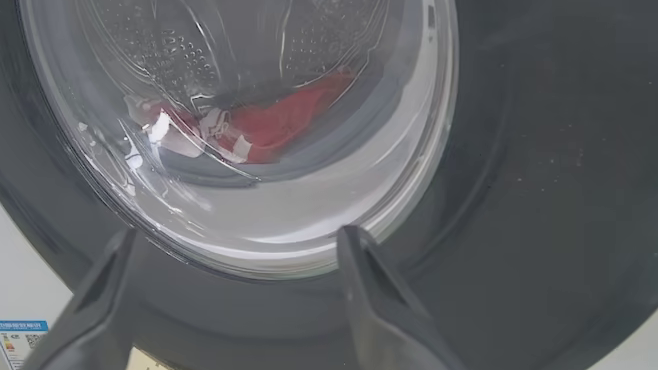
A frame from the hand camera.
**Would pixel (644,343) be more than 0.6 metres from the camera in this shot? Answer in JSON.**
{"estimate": true}

